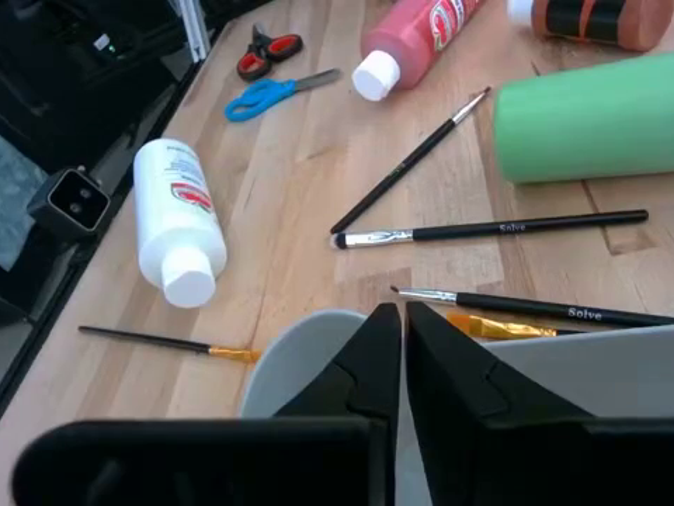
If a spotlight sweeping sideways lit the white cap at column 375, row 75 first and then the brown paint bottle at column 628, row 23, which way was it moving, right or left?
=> Right.
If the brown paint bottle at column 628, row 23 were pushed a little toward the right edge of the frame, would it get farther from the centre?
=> Yes.
